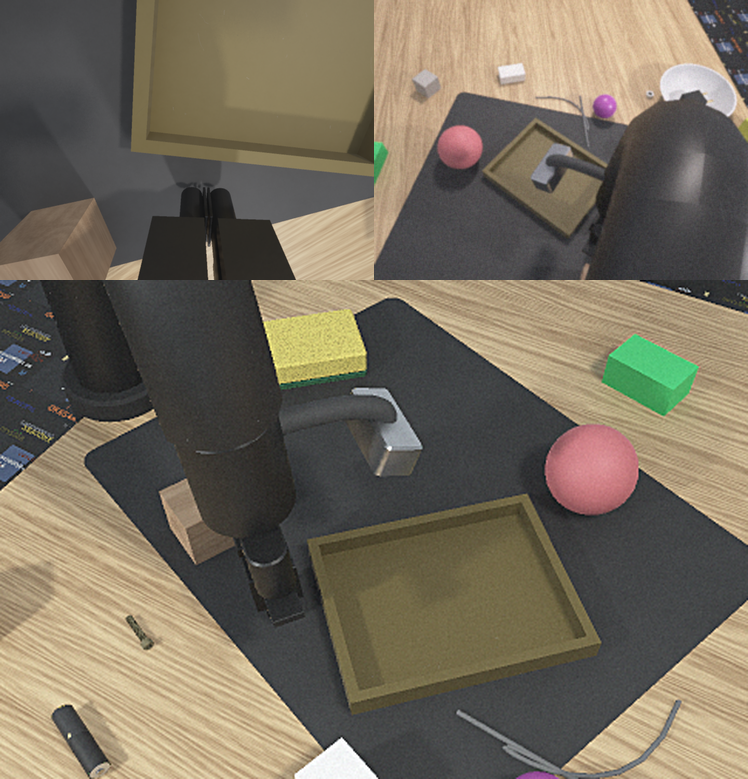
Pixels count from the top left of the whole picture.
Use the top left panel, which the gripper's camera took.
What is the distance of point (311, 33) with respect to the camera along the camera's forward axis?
104 mm

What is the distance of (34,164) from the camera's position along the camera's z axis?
12.7cm

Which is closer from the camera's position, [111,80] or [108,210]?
[111,80]

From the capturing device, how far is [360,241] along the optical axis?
0.154 meters

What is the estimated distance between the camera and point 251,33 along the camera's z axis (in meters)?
0.103

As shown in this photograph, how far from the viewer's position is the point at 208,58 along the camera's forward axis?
0.349 feet

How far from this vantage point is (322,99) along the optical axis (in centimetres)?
11.5

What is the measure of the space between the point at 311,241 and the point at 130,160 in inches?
5.36

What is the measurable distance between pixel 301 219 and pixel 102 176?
13.2 cm

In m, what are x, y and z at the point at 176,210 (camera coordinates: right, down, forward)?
(-0.007, 0.045, 0.140)

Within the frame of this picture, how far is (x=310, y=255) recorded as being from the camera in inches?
6.18

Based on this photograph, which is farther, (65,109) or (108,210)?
(108,210)

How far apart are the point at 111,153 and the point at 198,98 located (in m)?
0.059

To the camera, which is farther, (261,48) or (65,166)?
(65,166)

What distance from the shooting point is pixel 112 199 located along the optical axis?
0.136 meters

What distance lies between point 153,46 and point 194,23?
23mm

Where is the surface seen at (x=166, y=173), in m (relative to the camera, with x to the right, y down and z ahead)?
(-0.012, 0.020, 0.131)

